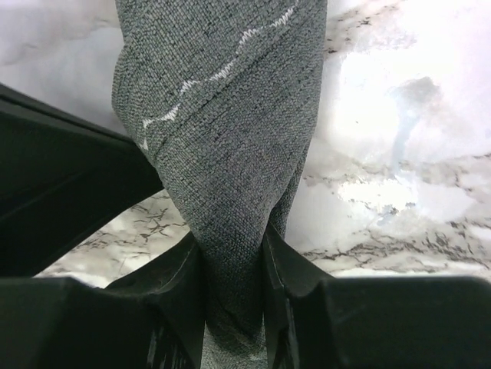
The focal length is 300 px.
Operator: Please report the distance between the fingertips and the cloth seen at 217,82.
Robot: 8.0 centimetres
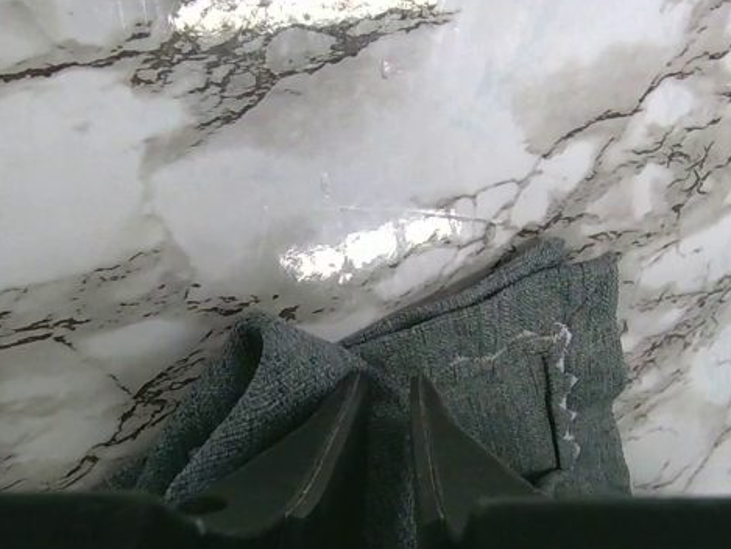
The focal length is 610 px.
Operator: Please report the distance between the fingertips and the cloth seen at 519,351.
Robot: 4.9 centimetres
